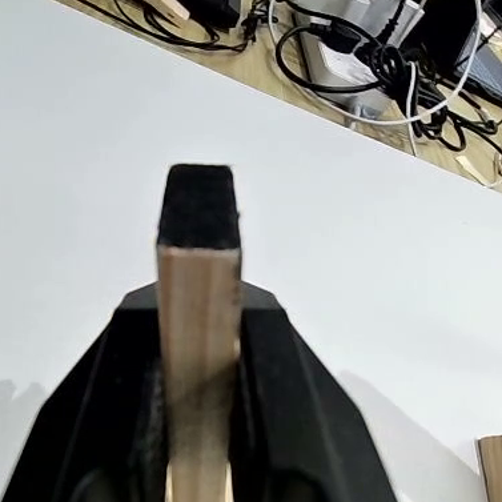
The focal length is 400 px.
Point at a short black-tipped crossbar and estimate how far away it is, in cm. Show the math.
Location: (200, 296)
Endpoints: (164, 376), (235, 376)
Apparent size = 235 - 164 = 71 px
Actual size ~ 1.1 cm
Distance = focal length * actual size / apparent size = 400 * 1.1 / 71 = 6.2 cm
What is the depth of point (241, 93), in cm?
36.6
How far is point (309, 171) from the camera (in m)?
0.34
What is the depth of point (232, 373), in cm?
6.4
